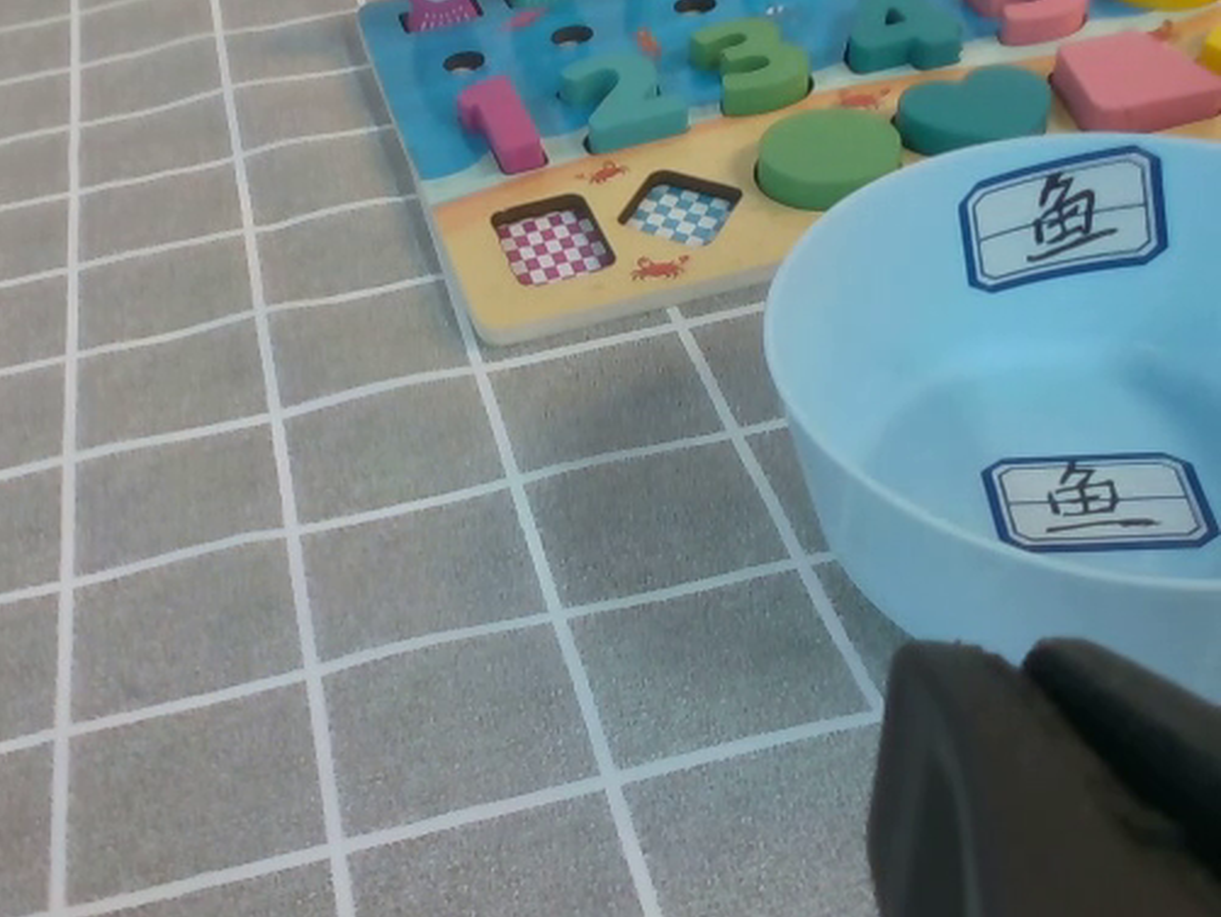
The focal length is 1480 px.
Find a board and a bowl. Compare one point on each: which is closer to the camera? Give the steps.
Board: at (580, 239), depth ≈ 40.2 cm
Bowl: at (996, 322), depth ≈ 33.9 cm
Comparison: 33.9 < 40.2
Closer to the camera: bowl
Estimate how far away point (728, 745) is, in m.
0.278
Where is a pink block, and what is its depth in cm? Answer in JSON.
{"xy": [1127, 81], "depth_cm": 40.2}
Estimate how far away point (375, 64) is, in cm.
50.0
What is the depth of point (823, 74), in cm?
44.8
